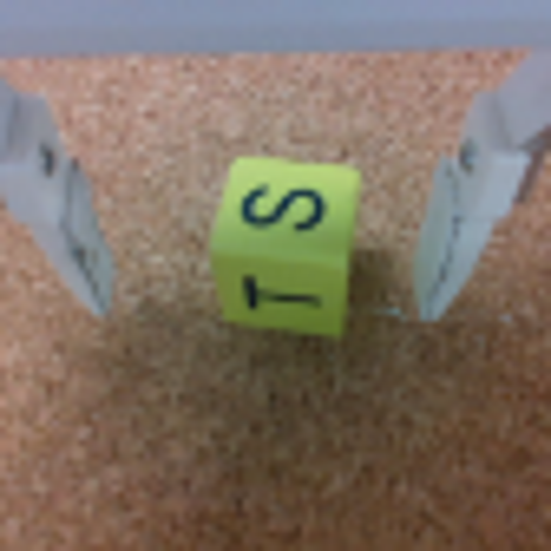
Give a pixel on a yellow block, and its distance along the optical axis in cm. (Use absent if it's out of view.)
Answer:
(278, 245), 15.9 cm
